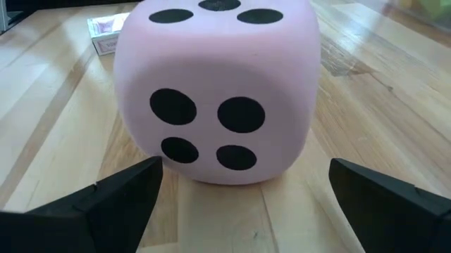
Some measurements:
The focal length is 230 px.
Input: is the pink die seen at <216, 63> more right than the gripper fingers
(Y/N)
Output: N.
